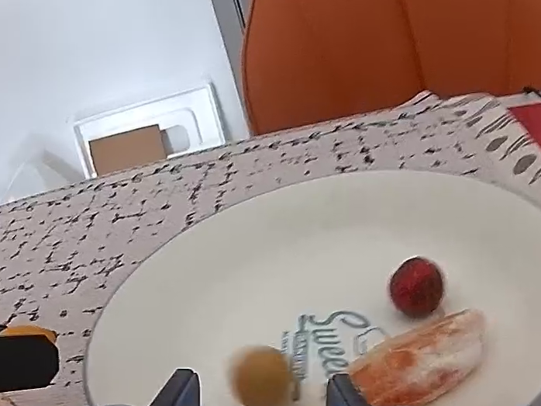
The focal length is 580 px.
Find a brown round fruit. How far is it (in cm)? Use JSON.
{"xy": [263, 379], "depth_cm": 21.4}
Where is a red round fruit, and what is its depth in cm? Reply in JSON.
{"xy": [418, 288], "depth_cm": 23.8}
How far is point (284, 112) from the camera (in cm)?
68.6
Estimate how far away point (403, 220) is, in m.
0.287
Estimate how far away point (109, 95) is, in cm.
173.5
